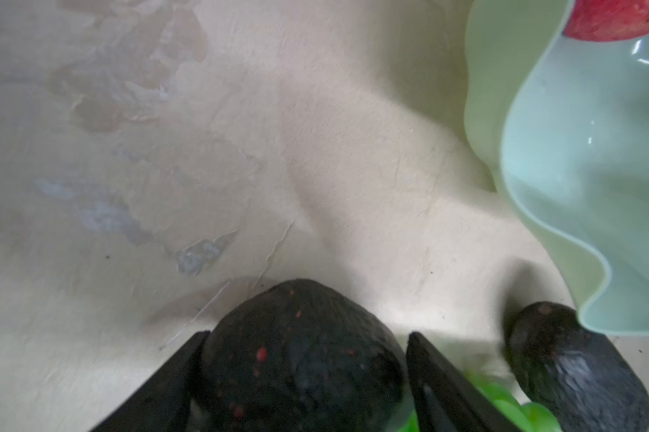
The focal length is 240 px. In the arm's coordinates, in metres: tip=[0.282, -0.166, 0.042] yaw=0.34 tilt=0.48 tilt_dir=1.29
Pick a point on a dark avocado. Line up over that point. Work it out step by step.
Dark avocado: pixel (300, 355)
Spot straight below the gripper: (306, 348)
Gap right in the picture ≈ -0.008 m
Gap up in the picture ≈ 0.011 m (measured in the arm's xy plane; from this camera angle, the point appears below the landing spot)
Picture right, in the arm's axes = (cos(yaw), sin(yaw)) = (cos(0.34), sin(0.34)) = (0.943, 0.333)
Picture up, in the arm's axes = (-sin(yaw), cos(yaw)) = (-0.333, 0.943)
Move = gap right × picture right + gap up × picture up = -0.008 × (0.943, 0.333) + 0.011 × (-0.333, 0.943) = (-0.011, 0.008) m
Goal = tip + move = (0.282, -0.166) + (-0.011, 0.008) = (0.271, -0.158) m
Length of the move = √((-0.011)² + 0.008²) = 0.014 m
Lined up already (within 0.02 m)? 0.014 < 0.02, so yes
